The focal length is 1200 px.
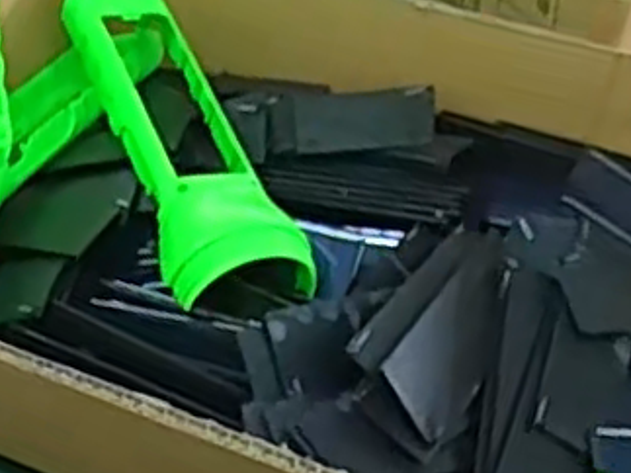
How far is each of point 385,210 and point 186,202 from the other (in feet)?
0.28

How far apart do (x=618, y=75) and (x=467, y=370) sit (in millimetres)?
146

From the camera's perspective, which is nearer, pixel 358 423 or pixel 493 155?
pixel 358 423

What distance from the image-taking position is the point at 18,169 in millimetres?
427

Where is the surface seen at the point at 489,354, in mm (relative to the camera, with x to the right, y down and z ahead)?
(56, 39, 401)

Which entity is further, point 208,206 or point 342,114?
point 342,114

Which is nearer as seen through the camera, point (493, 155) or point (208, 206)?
point (208, 206)

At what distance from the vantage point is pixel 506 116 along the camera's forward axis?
49.0 cm

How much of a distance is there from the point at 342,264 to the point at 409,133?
0.07 metres

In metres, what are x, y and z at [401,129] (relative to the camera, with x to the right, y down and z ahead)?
(0.033, -0.041, 0.472)

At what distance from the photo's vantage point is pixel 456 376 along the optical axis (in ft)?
1.28

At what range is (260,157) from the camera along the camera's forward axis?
0.46m

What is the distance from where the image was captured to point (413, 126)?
0.47 meters

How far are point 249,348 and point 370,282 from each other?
0.06 metres

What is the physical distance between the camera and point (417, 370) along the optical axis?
0.38m

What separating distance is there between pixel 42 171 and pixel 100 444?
0.365 ft

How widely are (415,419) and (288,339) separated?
0.153 feet

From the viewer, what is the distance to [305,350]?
38.0cm

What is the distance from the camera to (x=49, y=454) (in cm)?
38.5

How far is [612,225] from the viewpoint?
45.1cm

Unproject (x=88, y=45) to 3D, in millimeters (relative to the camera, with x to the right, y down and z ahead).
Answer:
(-87, -73, 458)
